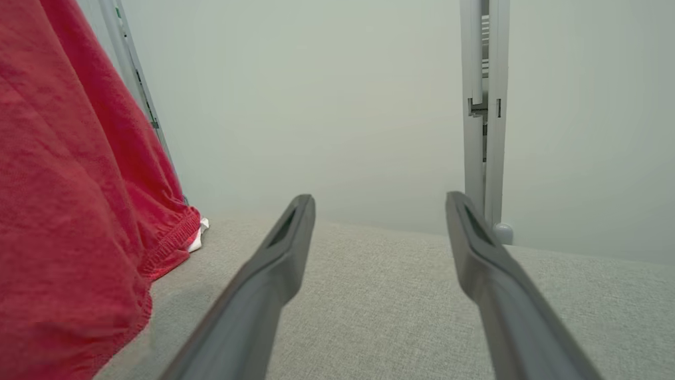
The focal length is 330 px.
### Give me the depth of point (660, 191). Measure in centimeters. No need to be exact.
50 cm

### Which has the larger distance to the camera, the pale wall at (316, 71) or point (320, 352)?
the pale wall at (316, 71)

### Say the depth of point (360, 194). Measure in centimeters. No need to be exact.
83 cm

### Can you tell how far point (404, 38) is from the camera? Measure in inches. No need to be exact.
25 in

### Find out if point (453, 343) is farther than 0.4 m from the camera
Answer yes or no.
no

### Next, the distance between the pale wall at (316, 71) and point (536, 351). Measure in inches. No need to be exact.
30 in

